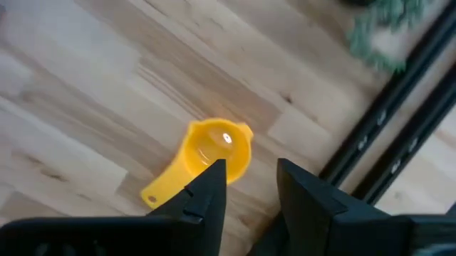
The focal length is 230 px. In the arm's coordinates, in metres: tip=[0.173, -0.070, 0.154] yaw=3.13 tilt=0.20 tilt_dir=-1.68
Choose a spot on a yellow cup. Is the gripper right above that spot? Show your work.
Yellow cup: pixel (217, 139)
Where the gripper would land: (240, 126)
Gap right in the picture ~ -0.025 m
Gap up in the picture ~ -0.015 m
Picture right, in the arm's axes = (cos(yaw), sin(yaw)) = (cos(3.13), sin(3.13)) = (-1.000, 0.012)
Picture up, in the arm's axes = (-sin(yaw), cos(yaw)) = (-0.012, -1.000)
Move = gap right * picture right + gap up * picture up = -0.025 * (-1.000, 0.012) + (-0.015) * (-0.012, -1.000) = (0.025, 0.015) m
Goal = tip + move = (0.173, -0.070) + (0.025, 0.015) = (0.198, -0.055) m
Distance to move = sqrt(0.025**2 + 0.015**2) = 0.029 m
Lined up (within 0.02 m)? 0.029 >= 0.02, so no
